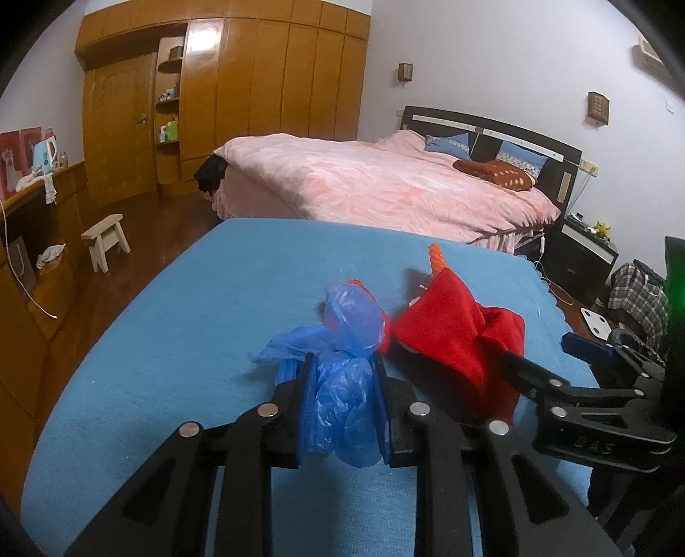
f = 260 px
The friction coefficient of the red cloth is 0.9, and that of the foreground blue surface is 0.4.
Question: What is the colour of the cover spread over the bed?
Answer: The cover on the bed is pink.

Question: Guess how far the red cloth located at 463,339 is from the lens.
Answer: The red cloth located at 463,339 sits about 7.0 inches away.

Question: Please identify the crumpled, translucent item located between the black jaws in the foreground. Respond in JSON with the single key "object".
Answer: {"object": "plastic bag"}

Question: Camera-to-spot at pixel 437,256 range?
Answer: 11.1 inches.

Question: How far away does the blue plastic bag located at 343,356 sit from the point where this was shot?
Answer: About 4.6 inches.

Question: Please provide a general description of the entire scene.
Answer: The photo shows a bedroom with a large bed, wooden cabinetry and a small stool. In the foreground, a few soft items lie on a blue surface near the black jaws of a gripper. Part of another black mechanical device is visible at the right.

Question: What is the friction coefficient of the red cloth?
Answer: The friction coefficient of the red cloth is 0.9.

